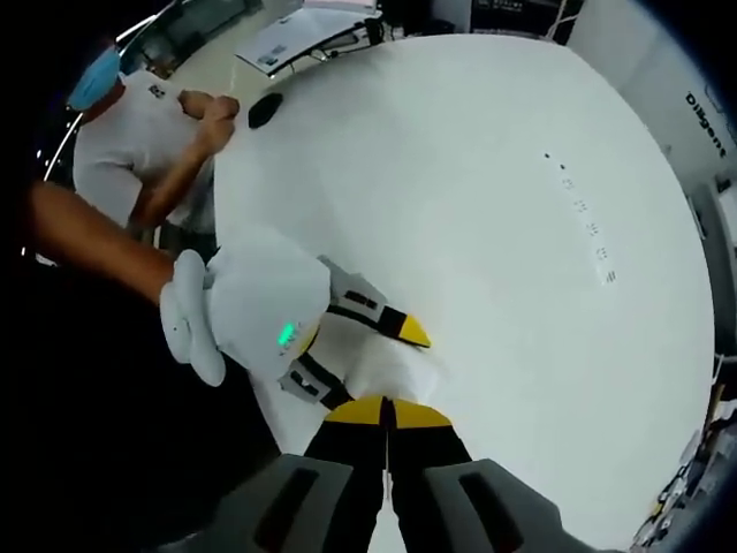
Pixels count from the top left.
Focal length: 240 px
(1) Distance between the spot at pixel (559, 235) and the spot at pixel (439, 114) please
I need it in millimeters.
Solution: 312 mm
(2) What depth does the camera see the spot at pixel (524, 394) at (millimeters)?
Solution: 287 mm
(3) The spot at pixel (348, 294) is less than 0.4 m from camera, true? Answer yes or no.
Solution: Yes
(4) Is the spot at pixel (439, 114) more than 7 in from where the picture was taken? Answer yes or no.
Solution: Yes
